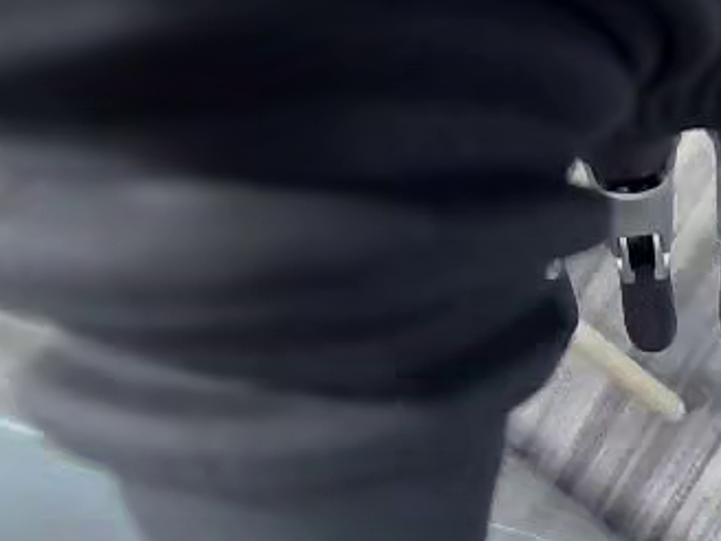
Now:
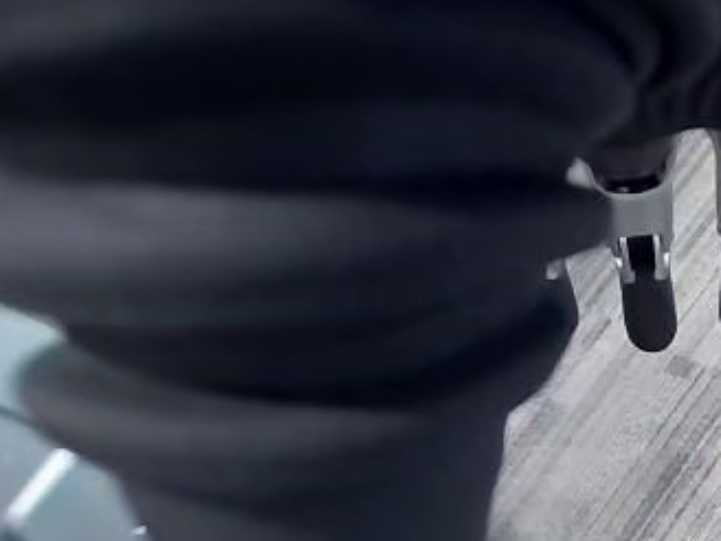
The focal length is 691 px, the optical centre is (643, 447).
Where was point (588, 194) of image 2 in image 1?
on the gripper
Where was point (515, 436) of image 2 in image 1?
out of view
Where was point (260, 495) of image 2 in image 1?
on the gripper
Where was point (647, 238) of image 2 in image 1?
on the gripper
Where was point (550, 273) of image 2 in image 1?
on the gripper
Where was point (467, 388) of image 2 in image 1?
on the gripper
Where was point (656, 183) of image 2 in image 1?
on the gripper
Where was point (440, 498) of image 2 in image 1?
on the gripper
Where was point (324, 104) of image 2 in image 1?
on the gripper
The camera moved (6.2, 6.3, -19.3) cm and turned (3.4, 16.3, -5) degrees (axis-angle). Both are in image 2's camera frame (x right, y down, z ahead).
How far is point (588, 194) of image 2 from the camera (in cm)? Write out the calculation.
Same point in image 1: it moves with the camera, so can't triangulate
Estimated depth ≈ 6.6 cm
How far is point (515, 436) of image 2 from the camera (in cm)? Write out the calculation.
Same point in image 1: out of view, so can't triangulate
Estimated depth ≈ 79.8 cm
